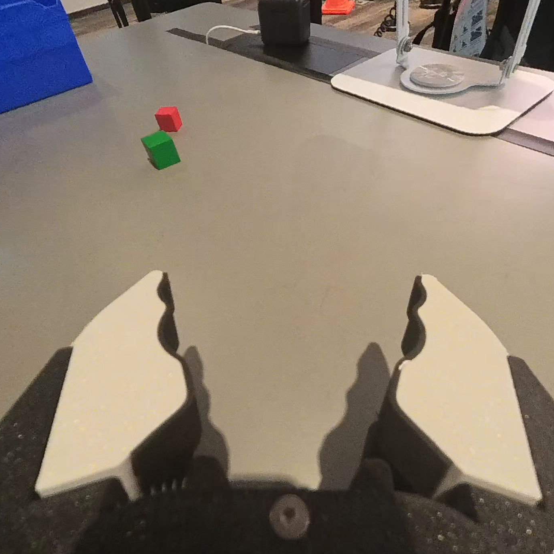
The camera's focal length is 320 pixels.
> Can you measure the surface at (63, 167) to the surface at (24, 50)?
~22.4 centimeters
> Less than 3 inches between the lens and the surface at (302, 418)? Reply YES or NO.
NO
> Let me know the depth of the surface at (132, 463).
~5.9 centimeters
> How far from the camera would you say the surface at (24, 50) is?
~46.5 centimeters
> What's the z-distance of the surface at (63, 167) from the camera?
~37.6 centimeters
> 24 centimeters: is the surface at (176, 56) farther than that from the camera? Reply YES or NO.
YES
